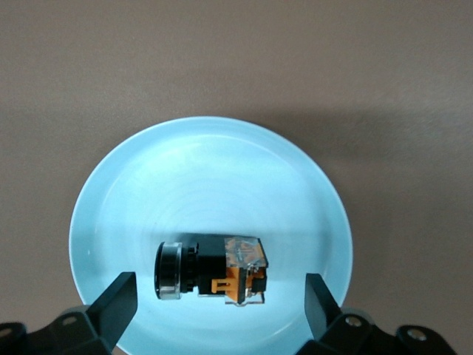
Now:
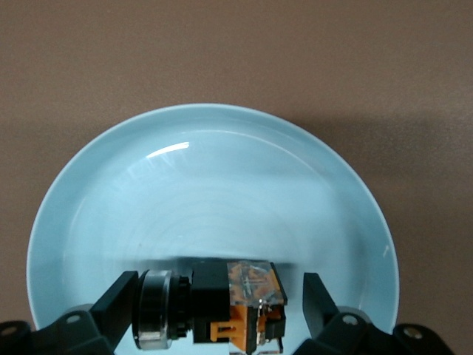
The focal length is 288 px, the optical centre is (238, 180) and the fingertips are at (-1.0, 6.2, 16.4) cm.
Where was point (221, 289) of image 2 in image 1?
[219, 256]
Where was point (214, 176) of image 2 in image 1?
[215, 170]
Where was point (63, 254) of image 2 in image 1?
[96, 229]
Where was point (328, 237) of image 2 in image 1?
[302, 219]
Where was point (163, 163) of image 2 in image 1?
[175, 159]
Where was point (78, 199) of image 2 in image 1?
[107, 186]
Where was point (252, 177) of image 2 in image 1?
[244, 172]
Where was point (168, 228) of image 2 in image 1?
[179, 210]
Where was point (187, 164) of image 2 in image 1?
[194, 161]
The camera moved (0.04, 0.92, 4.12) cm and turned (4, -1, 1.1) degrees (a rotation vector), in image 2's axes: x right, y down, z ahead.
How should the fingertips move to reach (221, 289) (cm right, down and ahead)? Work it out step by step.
Same point in image 1: (219, 256)
Lens distortion: small
With the camera's turn undone = (219, 256) rotated by (-4, 1, -1.1) degrees = (225, 278)
Shift in y = 278 - 289 = -11 px
Pixels from centre = 278 - 180 = 98 px
Depth = (focal length * move down - pixels from centre * move ahead) / shift = (288 * 0.92 - 98 * 4.12) / (-11) = (264.96 - 403.76) / (-11) = -138.8 / (-11) = 12.6 cm
Right of the camera = (x - centre x) * depth / focal length = (221 - 238) * 12.6 / 288 = -0.7 cm
Down from the camera = (y - centre y) * depth / focal length = (289 - 180) * 12.6 / 288 = 4.8 cm
From the fingertips = (right, down, depth) - fingertips = (-0.7, 4.8, 12.6) - (-1.0, 6.2, 16.4) = (0.3, -1.4, -3.8) cm
Between the fingers? maybe
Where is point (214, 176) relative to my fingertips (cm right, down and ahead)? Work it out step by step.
Same point in image 1: (215, 170)
Lens distortion: small
With the camera's turn undone = (215, 170) rotated by (-4, 1, -1.1) degrees = (220, 191)
Shift in y = 191 - 176 = 15 px
Pixels from centre = 191 - 180 = 11 px
Depth = (focal length * move down - pixels from centre * move ahead) / shift = (288 * 0.92 - 11 * 4.12) / 15 = (264.96 - 45.32) / 15 = 219.64 / 15 = 14.6 cm
Right of the camera = (x - centre x) * depth / focal length = (214 - 238) * 14.6 / 288 = -1.2 cm
Down from the camera = (y - centre y) * depth / focal length = (176 - 180) * 14.6 / 288 = -0.2 cm
From the fingertips = (right, down, depth) - fingertips = (-1.2, -0.2, 14.6) - (-1.0, 6.2, 16.4) = (-0.2, -6.4, -1.8) cm
Between the fingers? no
